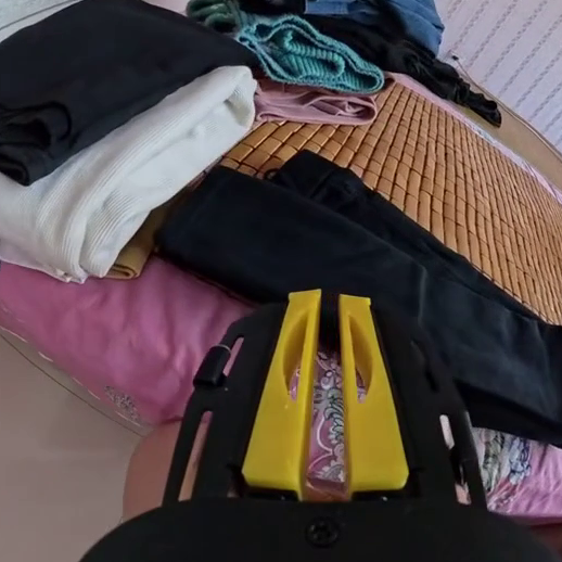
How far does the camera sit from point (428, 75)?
1044mm

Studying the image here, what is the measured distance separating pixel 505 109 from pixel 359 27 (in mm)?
2002

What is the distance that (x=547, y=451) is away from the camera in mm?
322

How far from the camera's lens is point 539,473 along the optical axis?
0.304 metres

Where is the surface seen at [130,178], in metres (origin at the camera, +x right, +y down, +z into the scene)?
(-0.132, -0.087, 0.243)

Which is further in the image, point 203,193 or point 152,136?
point 203,193

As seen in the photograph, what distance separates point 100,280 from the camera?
323 millimetres

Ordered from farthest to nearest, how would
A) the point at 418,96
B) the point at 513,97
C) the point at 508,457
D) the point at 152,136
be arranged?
the point at 513,97, the point at 418,96, the point at 508,457, the point at 152,136

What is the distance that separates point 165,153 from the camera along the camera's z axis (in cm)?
27.9

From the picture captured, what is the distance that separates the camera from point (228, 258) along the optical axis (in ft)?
1.111

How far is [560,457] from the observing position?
12.60 inches

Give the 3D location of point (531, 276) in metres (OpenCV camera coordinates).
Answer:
(0.574, -0.017, 0.551)

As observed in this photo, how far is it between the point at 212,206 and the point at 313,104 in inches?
16.28

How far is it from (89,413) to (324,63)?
3.539 feet

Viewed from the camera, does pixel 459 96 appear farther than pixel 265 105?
Yes

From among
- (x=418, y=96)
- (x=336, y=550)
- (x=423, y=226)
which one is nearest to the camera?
(x=336, y=550)

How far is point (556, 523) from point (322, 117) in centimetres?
101.9

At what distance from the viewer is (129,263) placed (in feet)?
1.046

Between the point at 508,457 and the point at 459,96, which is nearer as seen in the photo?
the point at 508,457

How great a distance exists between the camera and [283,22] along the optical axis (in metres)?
0.399

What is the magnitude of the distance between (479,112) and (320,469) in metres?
1.628

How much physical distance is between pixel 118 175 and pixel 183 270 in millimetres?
151

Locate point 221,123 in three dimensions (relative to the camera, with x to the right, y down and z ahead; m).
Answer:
(-0.077, -0.191, 0.346)
